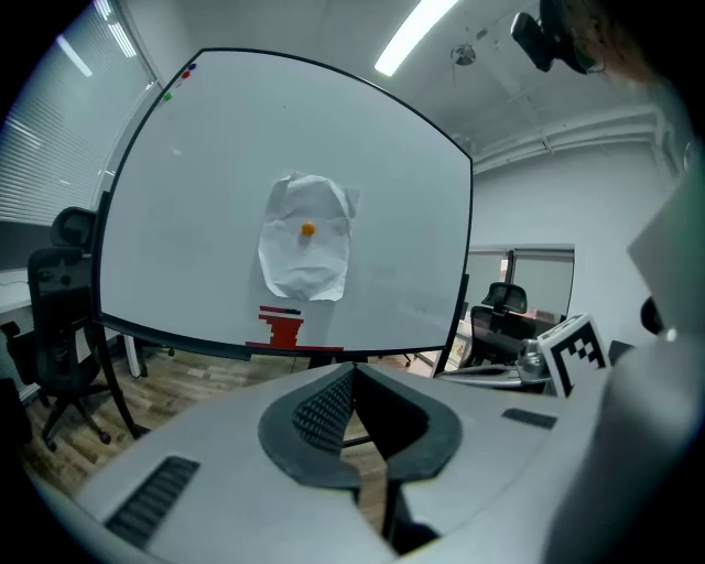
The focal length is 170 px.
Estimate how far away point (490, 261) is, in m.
1.871
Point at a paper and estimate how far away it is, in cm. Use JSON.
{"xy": [302, 267], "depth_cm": 36.7}
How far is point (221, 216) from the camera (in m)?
0.289
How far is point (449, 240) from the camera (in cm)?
56.1
